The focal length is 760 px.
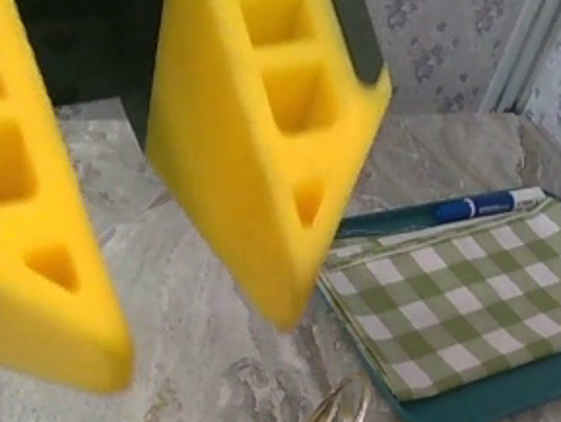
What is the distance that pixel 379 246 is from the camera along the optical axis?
65.3 centimetres

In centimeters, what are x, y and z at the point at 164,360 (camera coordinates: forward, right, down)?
(53.0, -8.1, 10.5)

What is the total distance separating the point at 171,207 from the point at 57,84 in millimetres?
499

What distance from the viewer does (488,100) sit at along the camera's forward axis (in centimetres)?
95.8

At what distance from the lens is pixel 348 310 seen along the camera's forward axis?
586mm

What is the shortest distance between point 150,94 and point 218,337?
42.4 cm

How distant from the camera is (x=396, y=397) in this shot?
526 millimetres

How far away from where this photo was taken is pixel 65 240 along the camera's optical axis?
3.66 inches

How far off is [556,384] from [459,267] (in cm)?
13.3

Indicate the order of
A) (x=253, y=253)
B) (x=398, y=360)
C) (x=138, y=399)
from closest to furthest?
(x=253, y=253) → (x=138, y=399) → (x=398, y=360)

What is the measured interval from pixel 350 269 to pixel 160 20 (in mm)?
502

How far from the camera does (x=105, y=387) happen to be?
9.8cm

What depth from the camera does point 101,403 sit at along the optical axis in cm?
49.5

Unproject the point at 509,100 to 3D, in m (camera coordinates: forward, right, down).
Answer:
(0.946, 0.288, -0.138)

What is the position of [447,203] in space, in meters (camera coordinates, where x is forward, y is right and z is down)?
(0.706, 0.157, -0.007)

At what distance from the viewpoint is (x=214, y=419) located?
500 mm

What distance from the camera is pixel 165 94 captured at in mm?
139

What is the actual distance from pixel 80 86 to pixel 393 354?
43.7cm

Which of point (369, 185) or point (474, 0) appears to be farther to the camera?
point (474, 0)

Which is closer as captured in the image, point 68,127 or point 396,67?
point 68,127

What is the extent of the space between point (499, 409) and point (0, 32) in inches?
20.17

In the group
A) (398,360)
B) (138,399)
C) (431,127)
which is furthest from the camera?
(431,127)
